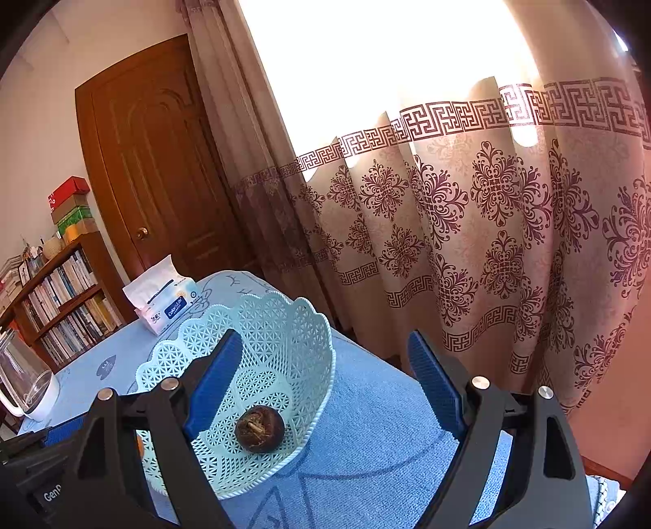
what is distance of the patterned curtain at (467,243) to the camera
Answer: I'd estimate 34.2 cm.
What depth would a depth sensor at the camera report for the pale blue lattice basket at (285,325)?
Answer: About 24.4 cm from the camera.
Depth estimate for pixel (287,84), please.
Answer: 60.3 cm or so.
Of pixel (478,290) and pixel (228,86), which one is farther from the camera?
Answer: That would be pixel (228,86).
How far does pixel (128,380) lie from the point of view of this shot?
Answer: 26.5 cm, roughly.
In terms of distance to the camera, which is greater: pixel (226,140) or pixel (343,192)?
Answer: Pixel (226,140), I'd say.
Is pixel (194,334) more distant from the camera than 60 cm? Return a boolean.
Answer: False
